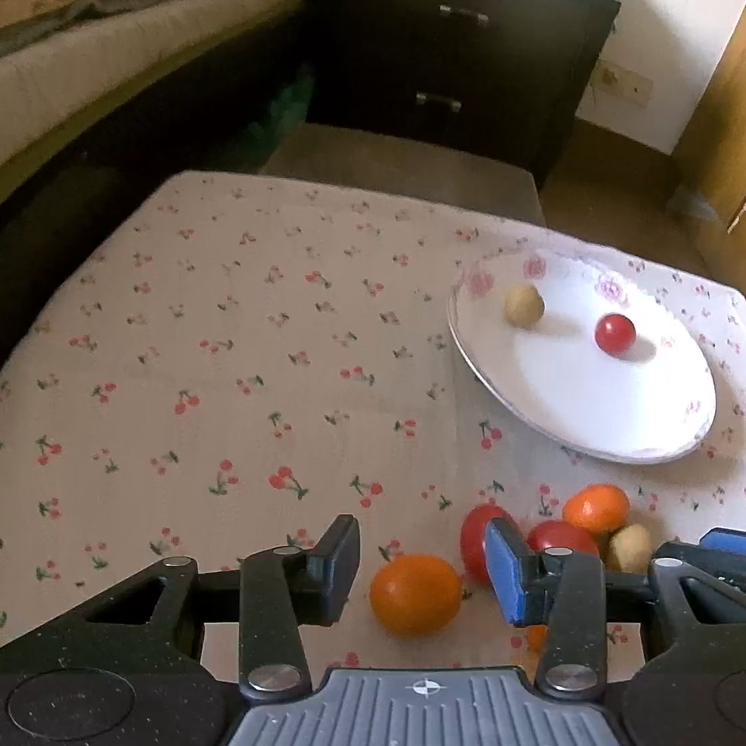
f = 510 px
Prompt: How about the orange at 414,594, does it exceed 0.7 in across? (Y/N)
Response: Y.

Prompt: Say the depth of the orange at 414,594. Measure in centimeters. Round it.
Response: It's roughly 18 cm from the lens.

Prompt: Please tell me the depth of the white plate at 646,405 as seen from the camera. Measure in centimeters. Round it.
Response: Somewhere near 31 cm.

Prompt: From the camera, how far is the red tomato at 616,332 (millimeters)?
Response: It's roughly 326 mm from the lens.

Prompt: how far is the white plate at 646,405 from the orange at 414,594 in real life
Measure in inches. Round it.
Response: Around 8 in.

